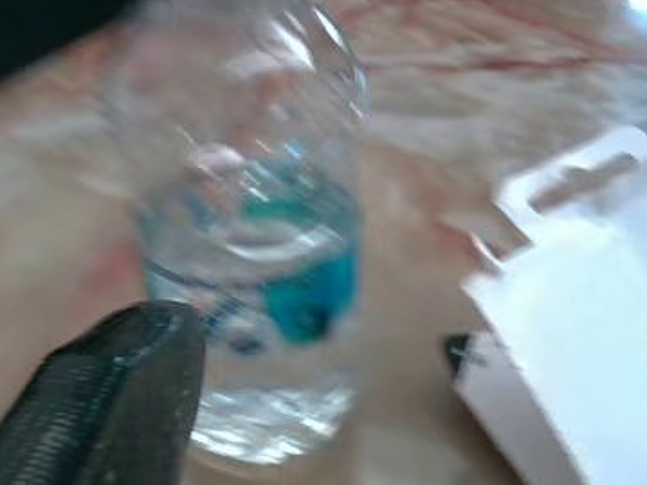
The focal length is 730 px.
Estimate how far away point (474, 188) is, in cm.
31.3
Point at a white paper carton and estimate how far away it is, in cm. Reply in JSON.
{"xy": [561, 384], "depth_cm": 16.7}
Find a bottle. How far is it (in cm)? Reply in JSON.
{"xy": [236, 80], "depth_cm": 14.0}
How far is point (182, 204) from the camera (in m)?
0.150
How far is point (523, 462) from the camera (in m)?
0.188
